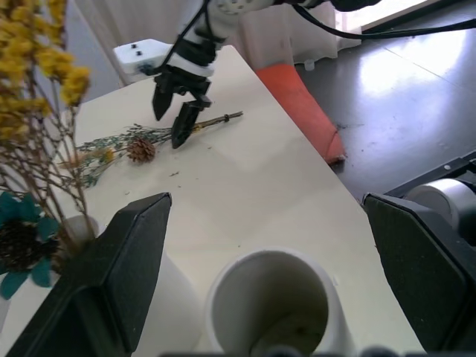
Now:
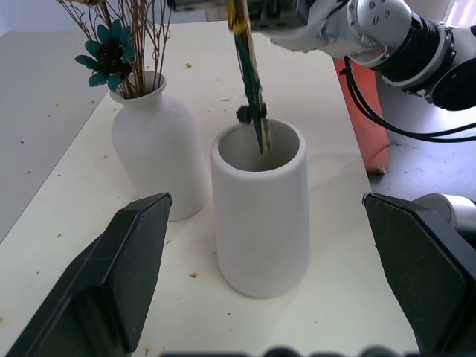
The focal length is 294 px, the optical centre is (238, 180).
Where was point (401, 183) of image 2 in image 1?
[362, 162]
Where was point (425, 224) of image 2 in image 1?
on the gripper
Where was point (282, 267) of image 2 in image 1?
out of view
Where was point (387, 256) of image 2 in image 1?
on the gripper
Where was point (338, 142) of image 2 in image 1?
[315, 181]
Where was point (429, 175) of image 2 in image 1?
[383, 144]
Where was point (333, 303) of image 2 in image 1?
out of view
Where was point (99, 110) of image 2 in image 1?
hidden
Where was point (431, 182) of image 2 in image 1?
[387, 151]
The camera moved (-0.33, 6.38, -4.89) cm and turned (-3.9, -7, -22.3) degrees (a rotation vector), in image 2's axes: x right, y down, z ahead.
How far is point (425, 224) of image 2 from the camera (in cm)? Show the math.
Same point in image 1: it moves with the camera, so can't triangulate
Estimated depth ≈ 7.2 cm
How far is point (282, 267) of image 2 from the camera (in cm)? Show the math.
Same point in image 1: out of view, so can't triangulate
Estimated depth ≈ 20.5 cm
